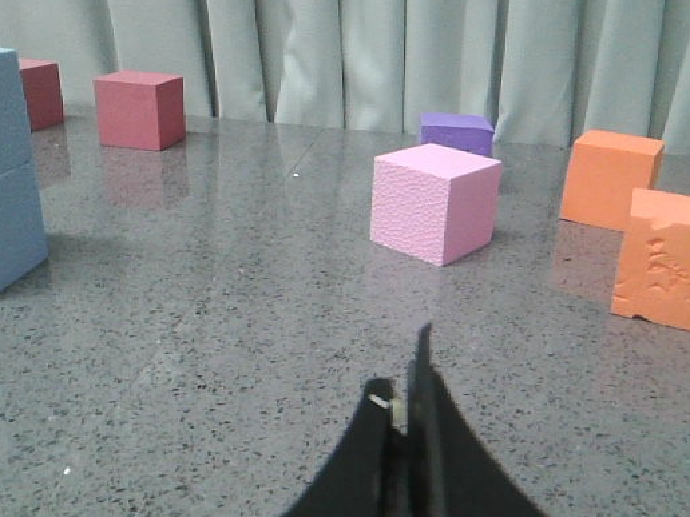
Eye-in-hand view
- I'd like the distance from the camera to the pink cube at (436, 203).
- 16.0in
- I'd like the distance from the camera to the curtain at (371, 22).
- 28.5in
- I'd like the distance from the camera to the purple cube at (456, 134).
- 21.2in
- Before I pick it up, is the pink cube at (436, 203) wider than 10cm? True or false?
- False
